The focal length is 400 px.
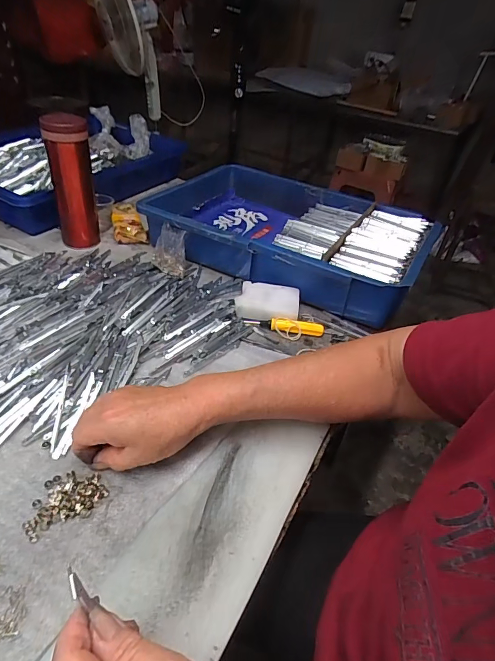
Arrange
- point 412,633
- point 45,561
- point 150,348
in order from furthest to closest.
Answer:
1. point 150,348
2. point 45,561
3. point 412,633

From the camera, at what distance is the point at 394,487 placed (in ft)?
3.50

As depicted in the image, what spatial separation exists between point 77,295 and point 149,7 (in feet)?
5.01

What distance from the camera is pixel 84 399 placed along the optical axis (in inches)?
15.61

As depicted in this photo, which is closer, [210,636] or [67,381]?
[210,636]

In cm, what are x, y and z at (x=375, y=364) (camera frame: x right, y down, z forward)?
(11.0, 2.9, 34.6)

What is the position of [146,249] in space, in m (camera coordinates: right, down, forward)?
(-0.166, -0.134, 0.661)

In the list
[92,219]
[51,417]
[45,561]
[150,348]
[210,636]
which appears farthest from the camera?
[92,219]

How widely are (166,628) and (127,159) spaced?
734 millimetres

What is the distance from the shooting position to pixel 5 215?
650mm

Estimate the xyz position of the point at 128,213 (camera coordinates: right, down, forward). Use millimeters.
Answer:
(-204, -201, 690)

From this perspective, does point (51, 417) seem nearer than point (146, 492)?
No

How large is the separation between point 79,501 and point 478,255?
2004 mm

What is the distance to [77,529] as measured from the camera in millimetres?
310

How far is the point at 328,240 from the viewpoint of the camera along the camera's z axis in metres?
0.61

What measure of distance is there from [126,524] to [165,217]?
427mm

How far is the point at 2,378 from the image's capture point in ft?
1.27

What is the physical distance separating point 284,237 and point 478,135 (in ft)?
4.72

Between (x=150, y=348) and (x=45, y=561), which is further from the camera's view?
(x=150, y=348)

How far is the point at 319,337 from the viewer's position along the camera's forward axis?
519 millimetres

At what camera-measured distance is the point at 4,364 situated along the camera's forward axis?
40.0cm

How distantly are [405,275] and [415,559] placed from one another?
0.36 metres

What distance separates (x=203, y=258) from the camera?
62.9 cm
